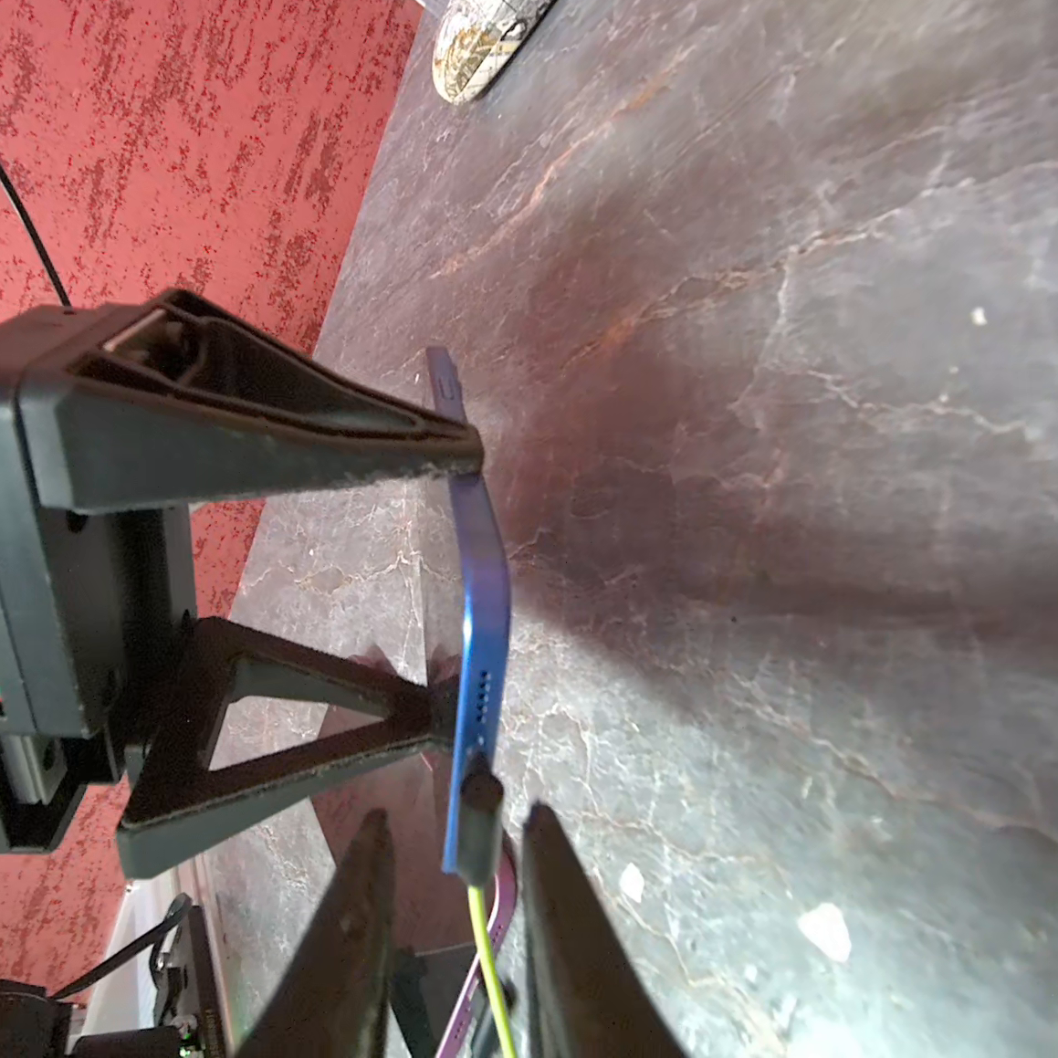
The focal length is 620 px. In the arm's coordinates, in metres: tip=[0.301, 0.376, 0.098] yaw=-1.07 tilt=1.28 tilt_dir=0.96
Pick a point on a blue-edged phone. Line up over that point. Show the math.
Blue-edged phone: at (467, 595)
Where the gripper would land: (771, 874)
Offset right in the image ≈ 0.012 m (measured parallel to the ground, though from here the point appears left of the landing spot)
Offset up in the image ≈ 0.033 m
Image right, in the arm's axes = (cos(yaw), sin(yaw)) = (cos(-1.07), sin(-1.07)) = (0.480, -0.877)
Image up, in the arm's axes = (-sin(yaw), cos(yaw)) = (0.877, 0.480)
Move = offset right × image right + offset up × image up = 0.012 × (0.480, -0.877) + 0.033 × (0.877, 0.480) = (0.035, 0.005) m
New position = tip + move = (0.301, 0.376) + (0.035, 0.005) = (0.336, 0.381) m
Distance to move = √(0.035² + 0.005²) = 0.035 m
Lined up already (within 0.02 m)? 0.035 ≥ 0.02, so no
